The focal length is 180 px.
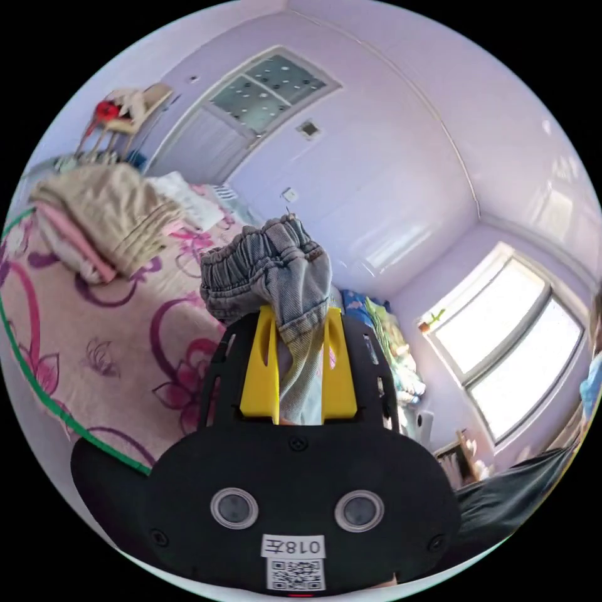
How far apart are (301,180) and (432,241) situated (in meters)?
1.56

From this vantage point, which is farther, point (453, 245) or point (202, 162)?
point (453, 245)

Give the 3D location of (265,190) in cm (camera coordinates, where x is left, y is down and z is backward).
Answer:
(33.2, -98.1, -130.2)

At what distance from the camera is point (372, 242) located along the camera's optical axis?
5.323ft

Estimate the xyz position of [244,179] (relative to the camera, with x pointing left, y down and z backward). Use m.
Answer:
(0.509, -1.077, -1.230)

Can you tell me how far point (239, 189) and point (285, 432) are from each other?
1.70 metres

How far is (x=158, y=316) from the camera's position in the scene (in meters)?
0.26

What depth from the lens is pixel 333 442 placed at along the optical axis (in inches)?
1.80

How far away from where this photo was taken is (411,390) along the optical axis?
997mm

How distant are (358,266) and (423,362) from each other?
1.14m

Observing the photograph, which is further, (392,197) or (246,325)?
(392,197)

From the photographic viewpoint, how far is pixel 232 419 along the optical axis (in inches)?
2.21

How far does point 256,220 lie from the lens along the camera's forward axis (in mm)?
1217

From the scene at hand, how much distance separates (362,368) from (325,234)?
1637 mm

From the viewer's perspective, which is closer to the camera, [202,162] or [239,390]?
[239,390]

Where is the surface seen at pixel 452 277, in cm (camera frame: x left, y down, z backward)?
(-161.5, -30.0, -150.0)

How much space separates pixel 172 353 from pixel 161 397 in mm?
80

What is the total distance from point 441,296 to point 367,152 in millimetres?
1574

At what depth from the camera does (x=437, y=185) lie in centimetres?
126.8

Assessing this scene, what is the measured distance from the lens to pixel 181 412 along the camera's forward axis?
196mm

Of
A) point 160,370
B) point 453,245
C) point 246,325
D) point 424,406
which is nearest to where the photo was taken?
point 246,325

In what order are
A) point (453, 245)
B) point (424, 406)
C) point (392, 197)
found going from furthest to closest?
point (453, 245) > point (392, 197) > point (424, 406)

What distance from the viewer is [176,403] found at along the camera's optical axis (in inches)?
7.82
